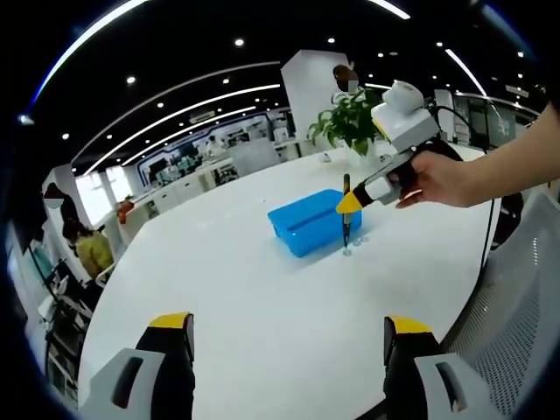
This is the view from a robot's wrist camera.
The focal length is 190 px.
Question: Find the depth of the point at <407, 151>. Report lengths in millimeters. Answer in a sentence.
Answer: It's about 166 millimetres away.

Question: What is the direct line distance between the point at <308, 118> and the point at <407, 151>, in millimeters? Tell me briefly.
Answer: Approximately 3323 millimetres.

Question: Can you measure the point at <373, 218> to the point at <330, 152>, in millimeters? Tell me briefly.
Answer: 904 millimetres or so.

Question: Camera distance of the point at <308, 118>, in millimeters? Tell me briefly.
Answer: About 2908 millimetres.

Question: How much distance separates the camera from the point at <373, 218>, in millimeters? Answer in a sentence.
Answer: Its depth is about 372 millimetres.

